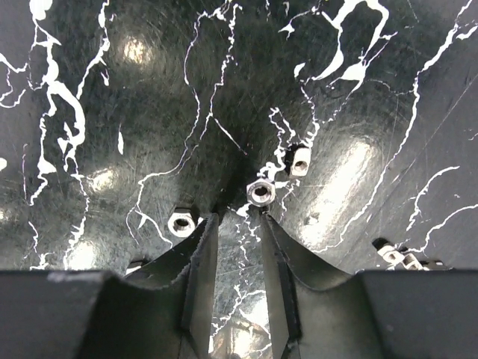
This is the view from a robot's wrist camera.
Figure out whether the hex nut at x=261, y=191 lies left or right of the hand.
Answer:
right
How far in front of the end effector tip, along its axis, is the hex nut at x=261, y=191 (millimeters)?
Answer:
9 mm
